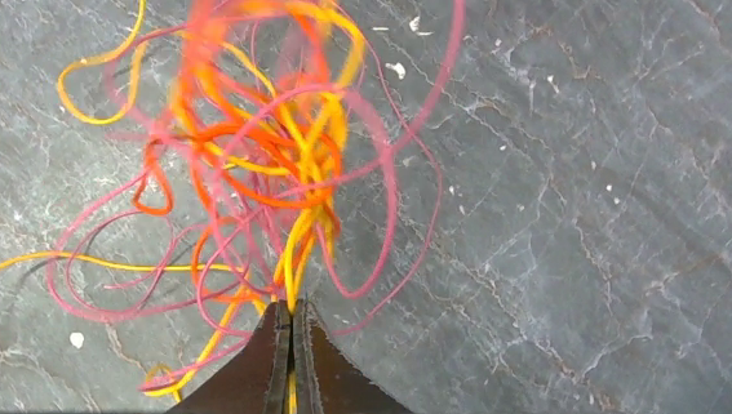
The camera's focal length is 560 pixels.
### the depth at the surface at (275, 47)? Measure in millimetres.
Around 278 mm.

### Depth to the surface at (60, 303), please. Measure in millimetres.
Around 248 mm.

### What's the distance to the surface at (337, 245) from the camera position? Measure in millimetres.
Around 270 mm.

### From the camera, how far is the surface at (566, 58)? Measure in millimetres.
Around 297 mm.

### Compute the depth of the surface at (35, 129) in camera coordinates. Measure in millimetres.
Around 259 mm.

